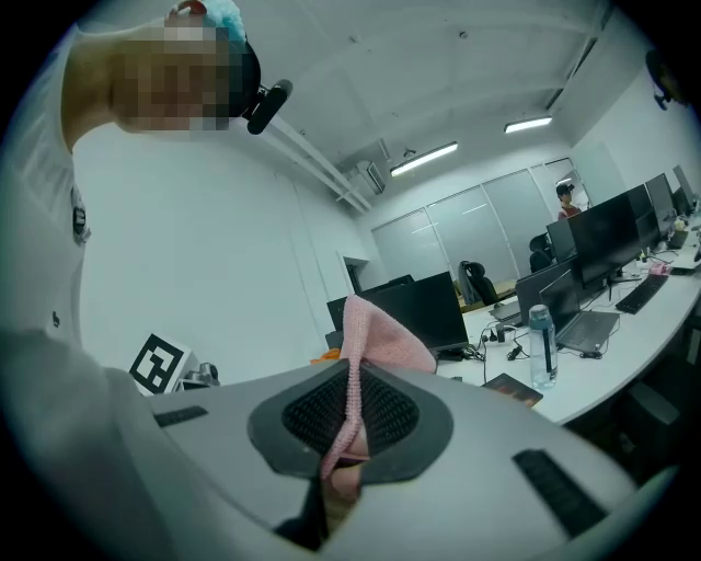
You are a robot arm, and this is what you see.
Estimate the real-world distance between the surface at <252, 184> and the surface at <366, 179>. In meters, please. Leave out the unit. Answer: 2.04
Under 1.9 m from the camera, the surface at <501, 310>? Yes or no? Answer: Yes
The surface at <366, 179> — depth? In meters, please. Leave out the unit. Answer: 2.69
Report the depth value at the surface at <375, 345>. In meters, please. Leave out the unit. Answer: 0.12
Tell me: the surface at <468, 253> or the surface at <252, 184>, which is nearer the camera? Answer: surface at <252, 184>
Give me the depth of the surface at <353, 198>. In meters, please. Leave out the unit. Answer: 2.85
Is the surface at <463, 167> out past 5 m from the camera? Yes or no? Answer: No
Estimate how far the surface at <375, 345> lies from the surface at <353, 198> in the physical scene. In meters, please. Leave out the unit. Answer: 3.13
